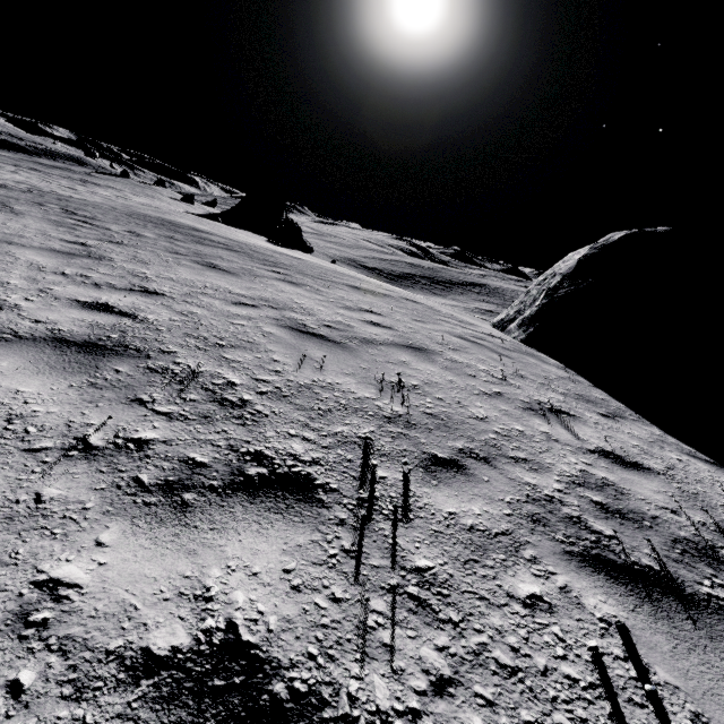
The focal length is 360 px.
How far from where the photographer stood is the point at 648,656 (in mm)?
1694

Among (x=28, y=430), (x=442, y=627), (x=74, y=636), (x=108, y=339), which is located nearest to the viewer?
(x=74, y=636)

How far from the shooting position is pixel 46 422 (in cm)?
209

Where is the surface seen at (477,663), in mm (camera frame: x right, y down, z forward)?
(464, 1205, 1447)

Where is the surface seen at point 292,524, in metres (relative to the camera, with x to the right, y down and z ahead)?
(-0.36, 0.84, 1.87)

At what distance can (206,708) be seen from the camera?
1095 mm

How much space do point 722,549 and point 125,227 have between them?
13393 millimetres

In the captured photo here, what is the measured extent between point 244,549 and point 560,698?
140 centimetres

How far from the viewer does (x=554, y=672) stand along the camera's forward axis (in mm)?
1498

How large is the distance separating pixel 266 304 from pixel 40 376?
3691mm

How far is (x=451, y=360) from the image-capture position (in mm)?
5695

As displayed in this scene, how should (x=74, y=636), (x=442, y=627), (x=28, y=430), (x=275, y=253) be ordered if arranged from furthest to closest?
(x=275, y=253)
(x=28, y=430)
(x=442, y=627)
(x=74, y=636)

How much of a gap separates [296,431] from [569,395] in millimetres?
5228

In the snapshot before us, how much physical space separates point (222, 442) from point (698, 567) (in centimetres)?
334

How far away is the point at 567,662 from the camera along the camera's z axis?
5.10ft

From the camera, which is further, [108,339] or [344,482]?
[108,339]

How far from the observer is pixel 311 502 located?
2.05m

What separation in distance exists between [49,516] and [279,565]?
3.29 feet

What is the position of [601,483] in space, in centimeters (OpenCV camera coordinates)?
(214, 109, 323)

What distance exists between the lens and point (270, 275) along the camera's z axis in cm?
878

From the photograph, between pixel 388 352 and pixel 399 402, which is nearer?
pixel 399 402

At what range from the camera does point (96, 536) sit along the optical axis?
1517 mm
